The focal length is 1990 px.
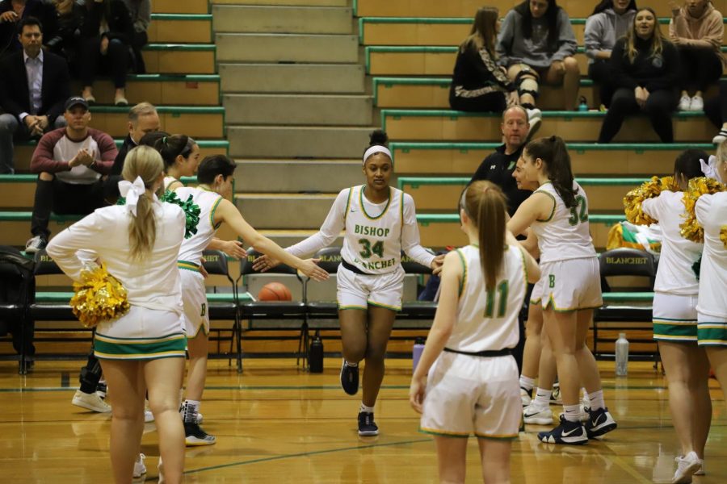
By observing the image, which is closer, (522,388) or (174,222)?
(174,222)

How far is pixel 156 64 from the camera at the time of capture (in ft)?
75.1

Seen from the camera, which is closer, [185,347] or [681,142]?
[185,347]

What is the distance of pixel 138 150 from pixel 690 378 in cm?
320

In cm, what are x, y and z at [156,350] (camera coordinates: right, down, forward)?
(-86, 45, 827)

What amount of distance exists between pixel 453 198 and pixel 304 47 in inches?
175

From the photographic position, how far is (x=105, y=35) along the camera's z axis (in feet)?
69.4

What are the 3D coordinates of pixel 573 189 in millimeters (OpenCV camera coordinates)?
(1205, -304, 11430)

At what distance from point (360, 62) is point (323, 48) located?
48 cm

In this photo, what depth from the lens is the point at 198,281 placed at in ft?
36.8

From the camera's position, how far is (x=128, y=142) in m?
14.5

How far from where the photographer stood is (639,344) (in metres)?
18.3

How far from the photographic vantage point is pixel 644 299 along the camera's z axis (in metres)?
17.8

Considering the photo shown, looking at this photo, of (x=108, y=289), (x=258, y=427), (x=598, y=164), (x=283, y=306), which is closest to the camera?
(x=108, y=289)

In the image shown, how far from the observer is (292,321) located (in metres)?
18.6

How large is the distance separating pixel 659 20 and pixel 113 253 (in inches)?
650

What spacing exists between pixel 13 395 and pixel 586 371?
475 centimetres

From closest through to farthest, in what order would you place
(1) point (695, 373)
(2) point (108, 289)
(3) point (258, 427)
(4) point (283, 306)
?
1. (2) point (108, 289)
2. (1) point (695, 373)
3. (3) point (258, 427)
4. (4) point (283, 306)

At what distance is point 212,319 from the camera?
17.3 meters

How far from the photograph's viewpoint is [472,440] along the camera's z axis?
1228cm

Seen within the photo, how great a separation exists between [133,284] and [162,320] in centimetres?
19

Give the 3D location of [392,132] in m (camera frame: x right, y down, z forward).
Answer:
(0.31, -1.18, 21.37)

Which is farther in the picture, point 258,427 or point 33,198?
point 33,198
